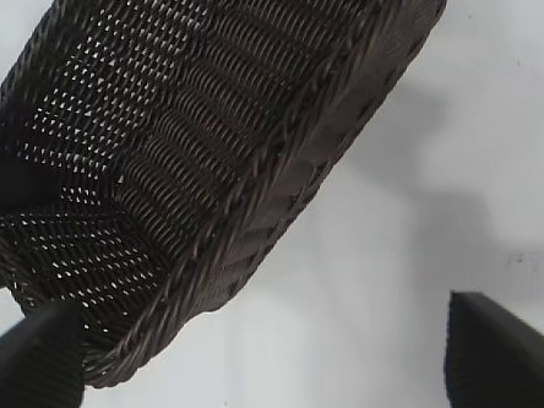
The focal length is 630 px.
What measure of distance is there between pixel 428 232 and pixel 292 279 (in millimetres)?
80

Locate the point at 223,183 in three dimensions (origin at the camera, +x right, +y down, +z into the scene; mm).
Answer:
(-30, -13, 386)

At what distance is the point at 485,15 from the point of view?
0.337 m

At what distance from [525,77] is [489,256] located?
3.62 inches

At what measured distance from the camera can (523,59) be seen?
320 mm

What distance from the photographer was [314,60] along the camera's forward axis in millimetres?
376

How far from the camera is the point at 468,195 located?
0.317 metres

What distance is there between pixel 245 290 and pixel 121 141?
14.0 centimetres

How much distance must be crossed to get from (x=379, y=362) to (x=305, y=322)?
0.045 metres

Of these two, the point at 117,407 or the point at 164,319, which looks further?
the point at 117,407

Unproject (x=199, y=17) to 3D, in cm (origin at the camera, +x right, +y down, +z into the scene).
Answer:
(-4.9, -12.5, 41.6)

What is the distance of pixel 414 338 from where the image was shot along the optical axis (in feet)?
1.027

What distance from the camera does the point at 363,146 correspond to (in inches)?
13.89

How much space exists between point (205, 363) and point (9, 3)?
40.6 cm

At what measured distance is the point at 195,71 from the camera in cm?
41.9

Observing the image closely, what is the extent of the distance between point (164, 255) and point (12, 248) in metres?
0.092

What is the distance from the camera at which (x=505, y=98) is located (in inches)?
12.61

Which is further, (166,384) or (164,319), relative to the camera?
(166,384)

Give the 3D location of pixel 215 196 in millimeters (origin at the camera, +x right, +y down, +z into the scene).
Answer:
(-35, -5, 386)

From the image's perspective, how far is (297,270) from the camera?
1.163 feet

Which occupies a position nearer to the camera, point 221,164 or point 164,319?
point 164,319
